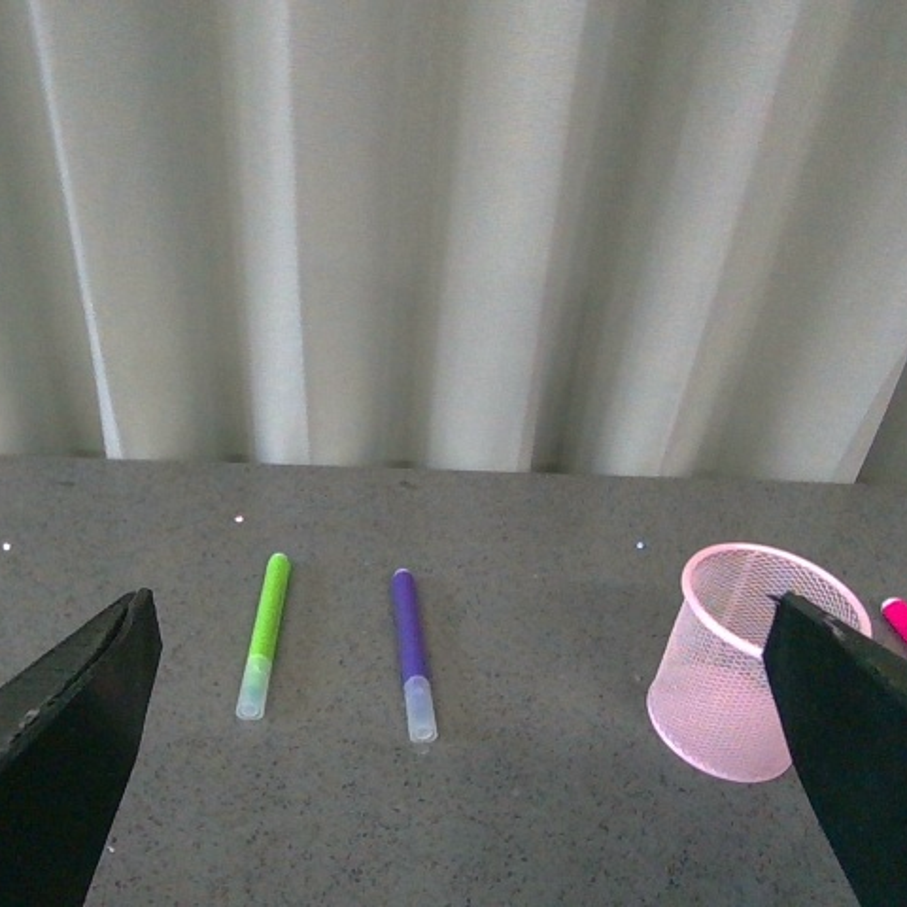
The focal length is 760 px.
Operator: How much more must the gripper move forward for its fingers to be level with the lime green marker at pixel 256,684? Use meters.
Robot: ~0.230 m
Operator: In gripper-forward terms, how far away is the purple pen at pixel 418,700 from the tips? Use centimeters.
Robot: ~22.2 cm
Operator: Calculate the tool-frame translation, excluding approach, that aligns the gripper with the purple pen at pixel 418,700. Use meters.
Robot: right 0.009 m / down 0.256 m
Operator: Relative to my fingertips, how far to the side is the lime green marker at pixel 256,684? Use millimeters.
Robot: left 83 mm
